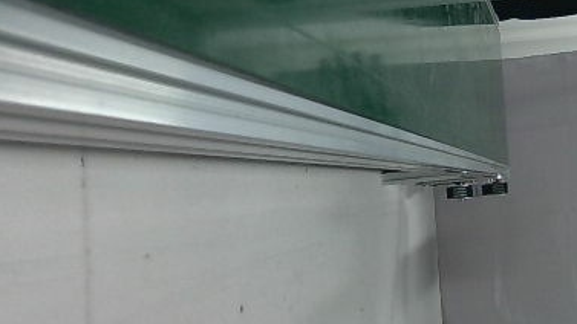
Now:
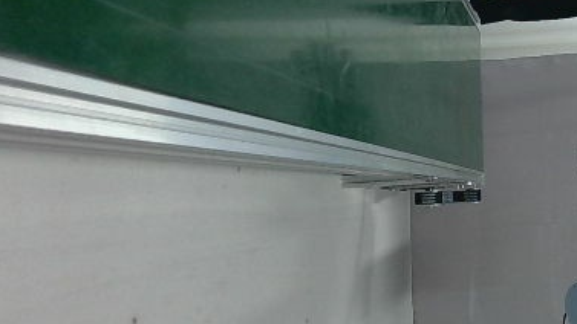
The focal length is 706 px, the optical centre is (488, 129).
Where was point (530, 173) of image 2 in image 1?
[548, 165]
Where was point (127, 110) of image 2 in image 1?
[339, 129]
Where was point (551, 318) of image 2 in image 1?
[574, 302]
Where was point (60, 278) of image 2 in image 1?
[190, 272]
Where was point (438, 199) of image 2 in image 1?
[469, 193]
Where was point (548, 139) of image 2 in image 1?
[565, 133]
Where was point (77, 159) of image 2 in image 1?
[196, 168]
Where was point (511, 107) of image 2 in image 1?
[528, 103]
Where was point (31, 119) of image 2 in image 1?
[305, 140]
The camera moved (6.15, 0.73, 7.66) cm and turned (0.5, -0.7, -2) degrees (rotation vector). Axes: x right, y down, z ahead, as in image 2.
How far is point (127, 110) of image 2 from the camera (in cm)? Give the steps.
In image 1: (339, 129)
Lens distortion: small
With the camera's turn undone = (339, 129) rotated by (-0.5, 0.7, 2) degrees = (348, 130)
Disparity in x = 348 - 127 = 221 px
Pixels from centre = 348 - 488 = -140 px
Depth = (focal length * move right - pixels from centre * move ahead) / disparity = (706 * 6.15 - (-140) * 7.66) / 221 = (4341.9 - (-1072.4)) / 221 = 5414.3 / 221 = 24.5 cm
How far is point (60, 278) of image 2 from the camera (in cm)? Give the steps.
In image 1: (190, 272)
Lens distortion: small
With the camera's turn undone = (190, 272) rotated by (-0.5, 0.7, 2) degrees = (195, 267)
Disparity in x = 195 - 60 = 135 px
Pixels from centre = 195 - 488 = -293 px
Depth = (focal length * move right - pixels from centre * move ahead) / disparity = (706 * 6.15 - (-293) * 7.66) / 135 = (4341.9 - (-2244.38)) / 135 = 6586.28 / 135 = 48.8 cm
